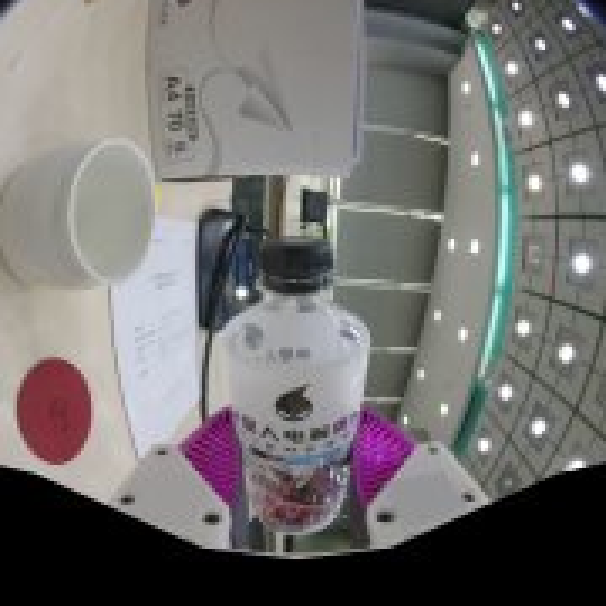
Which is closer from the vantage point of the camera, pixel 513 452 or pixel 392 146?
pixel 513 452

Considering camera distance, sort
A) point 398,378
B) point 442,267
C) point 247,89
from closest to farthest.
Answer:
1. point 247,89
2. point 442,267
3. point 398,378

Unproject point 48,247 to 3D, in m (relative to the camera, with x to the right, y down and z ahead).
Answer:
(-0.118, -0.024, 0.095)

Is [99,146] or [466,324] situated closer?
[99,146]

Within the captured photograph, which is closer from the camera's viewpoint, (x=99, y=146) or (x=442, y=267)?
(x=99, y=146)

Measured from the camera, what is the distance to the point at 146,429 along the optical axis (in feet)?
0.97

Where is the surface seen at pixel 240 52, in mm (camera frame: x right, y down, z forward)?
(-57, -231, 191)

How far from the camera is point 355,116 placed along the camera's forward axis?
0.759ft

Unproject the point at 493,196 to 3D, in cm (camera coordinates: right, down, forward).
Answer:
(238.3, -129.1, 291.7)

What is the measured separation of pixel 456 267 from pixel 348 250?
6.202 ft

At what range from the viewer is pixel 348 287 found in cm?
537.0

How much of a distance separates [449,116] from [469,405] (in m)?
4.68

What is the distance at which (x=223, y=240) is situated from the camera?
1.570 feet

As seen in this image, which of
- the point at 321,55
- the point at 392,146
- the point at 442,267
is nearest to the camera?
the point at 321,55

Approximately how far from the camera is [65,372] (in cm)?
16.9

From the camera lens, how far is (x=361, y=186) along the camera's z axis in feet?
15.07

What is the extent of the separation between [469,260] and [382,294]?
6.476 feet

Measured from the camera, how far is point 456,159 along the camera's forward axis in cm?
391.0

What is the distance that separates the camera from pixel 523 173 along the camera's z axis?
7.257 feet

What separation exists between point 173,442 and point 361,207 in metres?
4.88

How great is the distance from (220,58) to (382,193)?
4.92 metres

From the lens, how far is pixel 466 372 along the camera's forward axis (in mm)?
3531

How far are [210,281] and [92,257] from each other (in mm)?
318
